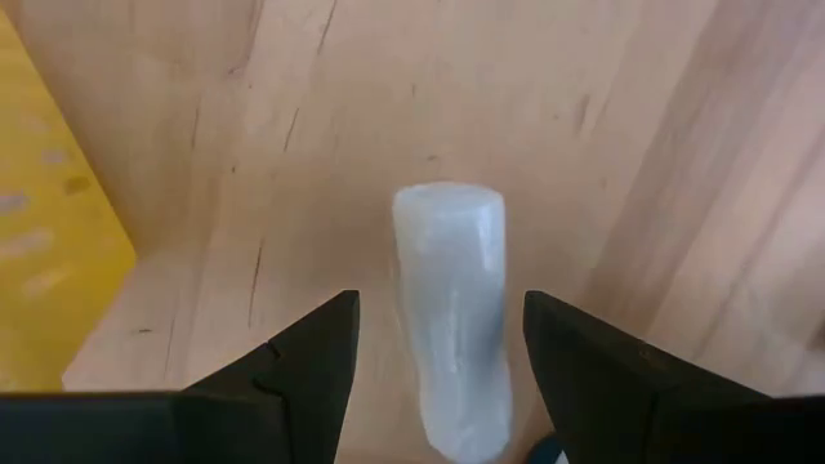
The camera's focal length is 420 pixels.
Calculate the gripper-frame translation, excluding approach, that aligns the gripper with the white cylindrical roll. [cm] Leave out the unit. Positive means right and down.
[-0.2, -2.7]
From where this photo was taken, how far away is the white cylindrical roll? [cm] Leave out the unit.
9.4
